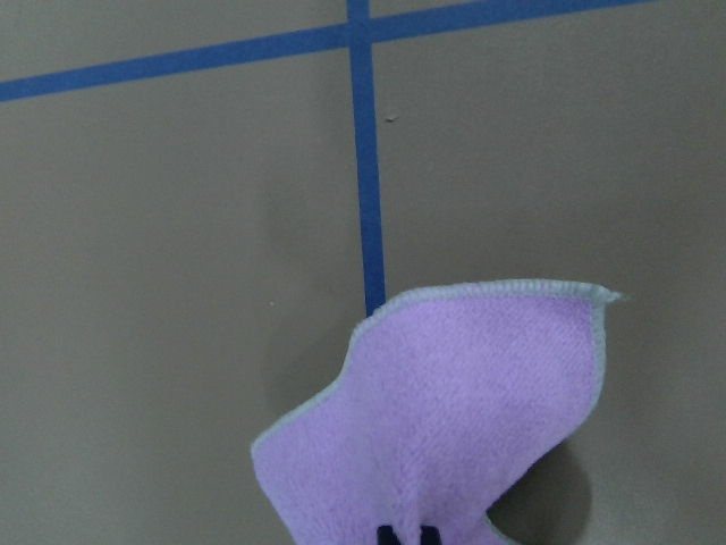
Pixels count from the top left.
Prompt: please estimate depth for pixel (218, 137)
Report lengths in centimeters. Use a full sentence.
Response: The distance from the camera to pixel (218, 137) is 25.5 centimeters.

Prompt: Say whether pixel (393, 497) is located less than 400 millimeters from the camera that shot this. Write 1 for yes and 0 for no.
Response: 1

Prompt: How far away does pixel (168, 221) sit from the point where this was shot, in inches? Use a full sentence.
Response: Relative to the camera, pixel (168, 221) sits at a depth of 10.6 inches.

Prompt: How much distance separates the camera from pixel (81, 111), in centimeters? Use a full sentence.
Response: In this image, the depth of pixel (81, 111) is roughly 27.3 centimeters.

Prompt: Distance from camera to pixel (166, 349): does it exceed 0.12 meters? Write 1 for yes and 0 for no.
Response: 1

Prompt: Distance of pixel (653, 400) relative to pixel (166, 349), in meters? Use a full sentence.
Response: The actual distance between pixel (166, 349) and pixel (653, 400) is close to 0.237 meters.

